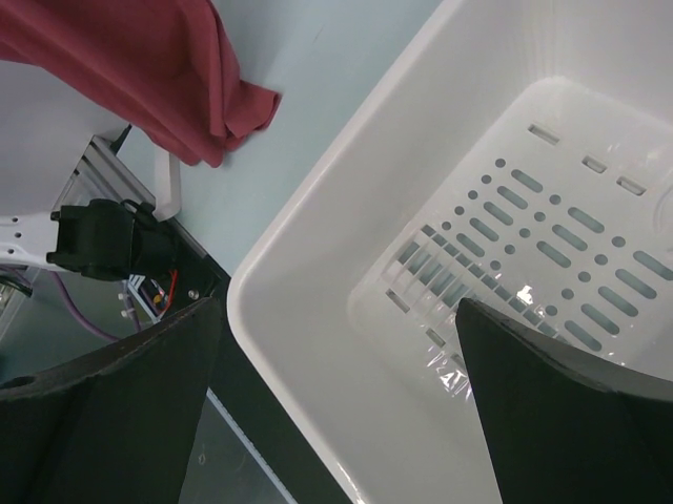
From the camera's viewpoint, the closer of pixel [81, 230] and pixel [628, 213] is pixel [628, 213].
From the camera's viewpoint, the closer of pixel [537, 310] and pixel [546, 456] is pixel [546, 456].
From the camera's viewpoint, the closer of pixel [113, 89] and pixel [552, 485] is pixel [552, 485].
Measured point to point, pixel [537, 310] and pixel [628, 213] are 10.2 centimetres apart.
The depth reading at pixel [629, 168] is 32.2 centimetres.
